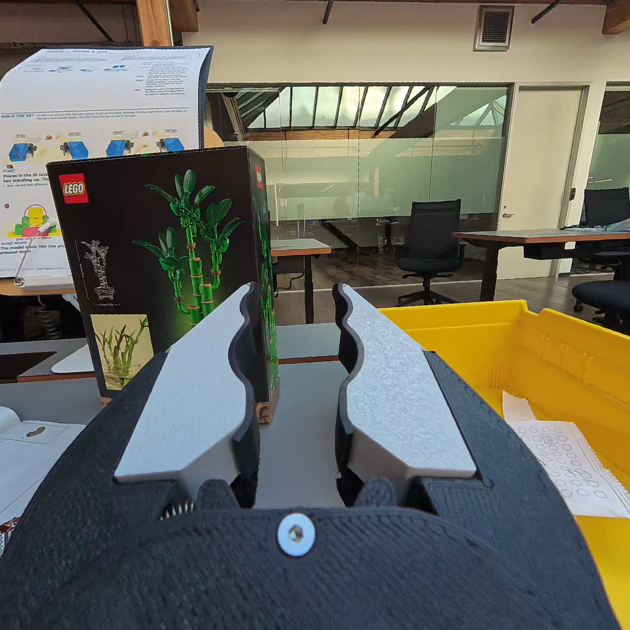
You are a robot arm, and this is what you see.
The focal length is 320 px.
In this picture, how far from the camera is the surface at (x=98, y=526)? -> 0.053m
Looking at this photo, what's the depth of the surface at (x=335, y=259)? -> 4.409m
From the camera's point of view, which is nearer: the surface at (x=488, y=155) or the surface at (x=351, y=10)? -> the surface at (x=351, y=10)
I'd like the distance from the camera to the surface at (x=322, y=428). -> 0.322m
Check whether the surface at (x=448, y=410) lies at a greater depth than the surface at (x=62, y=157). -> no
In the actual world, the surface at (x=335, y=259) is how far from the surface at (x=351, y=10)? -> 2.705m
what's the real distance the surface at (x=448, y=410) to the surface at (x=98, y=526) -> 0.074m
